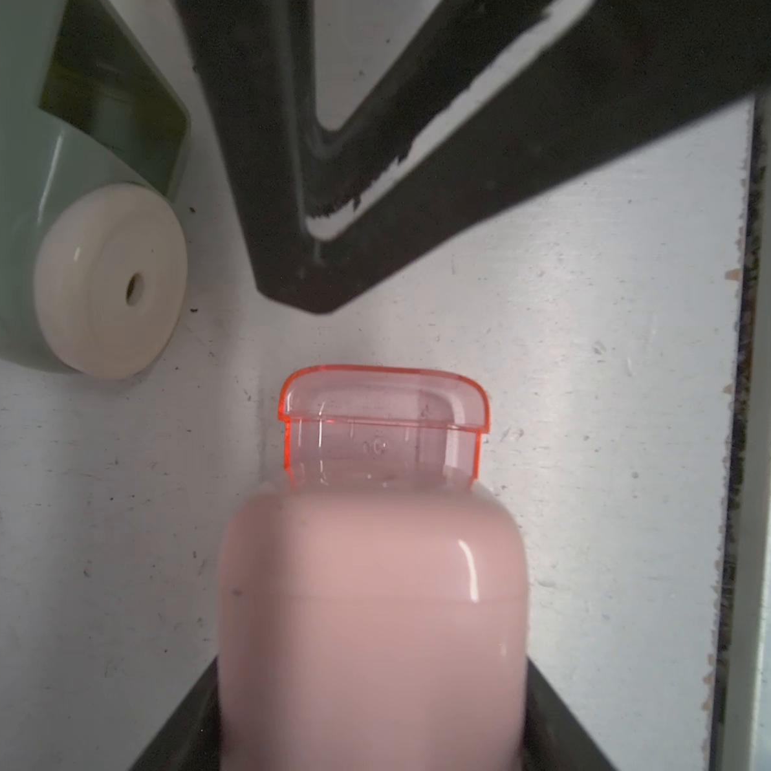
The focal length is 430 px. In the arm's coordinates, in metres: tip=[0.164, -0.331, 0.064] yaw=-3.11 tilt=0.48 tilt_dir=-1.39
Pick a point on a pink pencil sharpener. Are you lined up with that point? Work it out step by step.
Pink pencil sharpener: pixel (373, 600)
Spot straight below the gripper: (350, 658)
Offset right in the picture ~ 0.006 m
Offset up in the picture ~ 0.022 m
Picture right, in the arm's axes = (cos(yaw), sin(yaw)) = (cos(-3.11), sin(-3.11)) = (-1.000, -0.032)
Picture up, in the arm's axes = (-sin(yaw), cos(yaw)) = (0.032, -1.000)
Move = offset right * picture right + offset up * picture up = 0.006 * (-1.000, -0.032) + 0.022 * (0.032, -1.000) = (-0.005, -0.022) m
Goal = tip + move = (0.164, -0.331) + (-0.005, -0.022) = (0.159, -0.353) m
Length of the move = sqrt((-0.005)**2 + (-0.022)**2) = 0.023 m
Lined up (within 0.02 m)? 0.023 >= 0.02, so no
